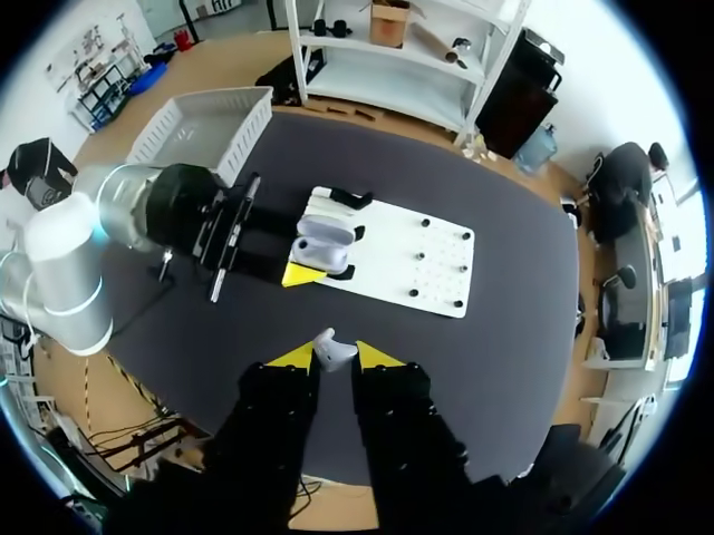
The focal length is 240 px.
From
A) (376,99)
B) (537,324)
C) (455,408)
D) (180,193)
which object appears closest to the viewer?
(180,193)

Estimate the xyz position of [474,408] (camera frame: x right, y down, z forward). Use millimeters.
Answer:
(229, 259, 302)

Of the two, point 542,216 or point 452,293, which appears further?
point 542,216

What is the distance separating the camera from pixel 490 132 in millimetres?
1231

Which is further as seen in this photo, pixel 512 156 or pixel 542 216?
pixel 512 156

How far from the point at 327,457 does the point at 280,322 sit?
24.2 cm

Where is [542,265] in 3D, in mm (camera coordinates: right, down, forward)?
(429, 13, 371)

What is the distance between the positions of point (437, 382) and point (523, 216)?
389 mm

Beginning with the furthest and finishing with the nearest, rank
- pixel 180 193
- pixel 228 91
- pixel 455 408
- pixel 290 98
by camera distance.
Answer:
pixel 290 98
pixel 228 91
pixel 455 408
pixel 180 193

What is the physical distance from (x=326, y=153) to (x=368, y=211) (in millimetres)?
151

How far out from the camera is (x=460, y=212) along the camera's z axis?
39.4cm

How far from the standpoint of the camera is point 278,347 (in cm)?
33.0

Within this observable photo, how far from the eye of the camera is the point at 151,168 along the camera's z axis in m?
0.353

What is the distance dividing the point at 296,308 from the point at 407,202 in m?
0.258

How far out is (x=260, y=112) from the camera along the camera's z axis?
1.301 feet

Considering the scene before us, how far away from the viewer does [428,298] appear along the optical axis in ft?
1.139

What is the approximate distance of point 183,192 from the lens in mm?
142

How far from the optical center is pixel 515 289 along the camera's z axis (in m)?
0.358

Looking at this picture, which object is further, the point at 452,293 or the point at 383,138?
the point at 383,138

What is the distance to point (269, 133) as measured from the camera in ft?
1.444

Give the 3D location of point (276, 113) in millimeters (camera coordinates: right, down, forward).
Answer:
(-156, -344, 459)

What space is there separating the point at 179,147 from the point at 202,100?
0.449ft

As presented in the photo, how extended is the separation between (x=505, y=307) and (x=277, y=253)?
413 mm
